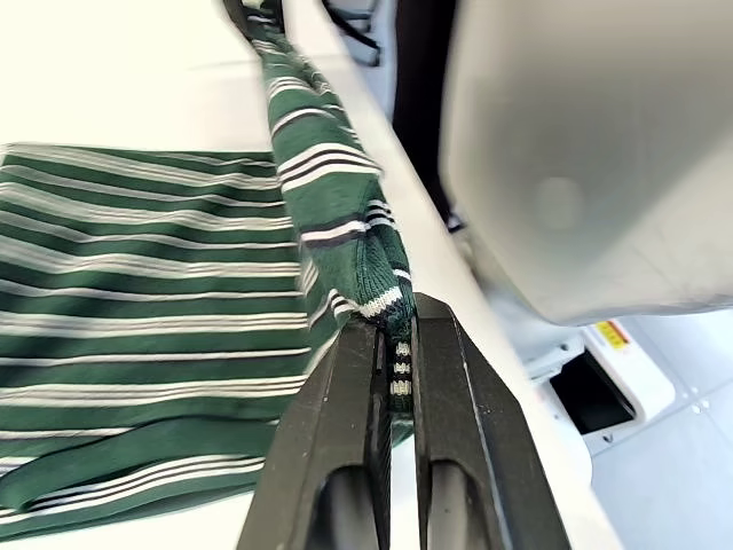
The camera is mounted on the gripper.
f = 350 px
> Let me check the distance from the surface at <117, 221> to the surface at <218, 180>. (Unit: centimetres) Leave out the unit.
7.4
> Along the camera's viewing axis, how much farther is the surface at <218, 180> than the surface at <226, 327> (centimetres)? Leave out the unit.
5.7
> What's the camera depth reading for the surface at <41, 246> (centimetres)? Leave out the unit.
21.7
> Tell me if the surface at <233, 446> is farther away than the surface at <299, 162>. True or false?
true
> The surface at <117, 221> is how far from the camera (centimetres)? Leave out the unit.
24.0
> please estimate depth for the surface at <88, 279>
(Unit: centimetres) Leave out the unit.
21.0
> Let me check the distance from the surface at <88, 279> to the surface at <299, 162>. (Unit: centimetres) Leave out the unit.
18.7
